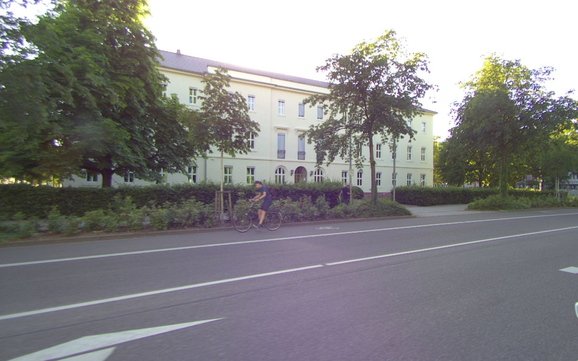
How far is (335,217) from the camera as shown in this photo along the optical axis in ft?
47.2

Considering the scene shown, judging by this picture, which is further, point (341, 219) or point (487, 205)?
point (487, 205)

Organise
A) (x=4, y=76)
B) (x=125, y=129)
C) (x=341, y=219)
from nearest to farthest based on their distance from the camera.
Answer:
1. (x=4, y=76)
2. (x=341, y=219)
3. (x=125, y=129)

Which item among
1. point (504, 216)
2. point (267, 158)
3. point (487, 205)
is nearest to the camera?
point (504, 216)

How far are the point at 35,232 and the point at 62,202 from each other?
559 cm

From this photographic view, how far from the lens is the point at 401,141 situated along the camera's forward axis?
46.8 metres

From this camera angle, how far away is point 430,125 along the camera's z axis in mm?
49545

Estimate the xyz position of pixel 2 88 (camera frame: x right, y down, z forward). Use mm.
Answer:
(-9028, -2790, 9816)

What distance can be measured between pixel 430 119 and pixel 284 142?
26.7 m

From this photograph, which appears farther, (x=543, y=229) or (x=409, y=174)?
(x=409, y=174)

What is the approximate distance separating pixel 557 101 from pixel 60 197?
3080 centimetres

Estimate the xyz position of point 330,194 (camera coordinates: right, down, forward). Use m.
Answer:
(2.97, 0.99, 21.82)

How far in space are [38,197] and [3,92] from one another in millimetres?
5637

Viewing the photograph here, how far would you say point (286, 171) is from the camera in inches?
1495

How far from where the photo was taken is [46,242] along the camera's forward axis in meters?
8.47

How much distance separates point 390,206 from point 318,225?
666 centimetres

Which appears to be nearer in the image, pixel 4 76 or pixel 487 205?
pixel 4 76

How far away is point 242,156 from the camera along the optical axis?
35083 mm

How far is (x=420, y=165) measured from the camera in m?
48.4

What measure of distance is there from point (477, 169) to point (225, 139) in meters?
35.5

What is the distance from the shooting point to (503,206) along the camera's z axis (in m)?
22.6

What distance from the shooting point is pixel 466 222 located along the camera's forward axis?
12.3m

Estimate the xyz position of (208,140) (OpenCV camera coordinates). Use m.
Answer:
(-3.24, -1.53, 12.45)
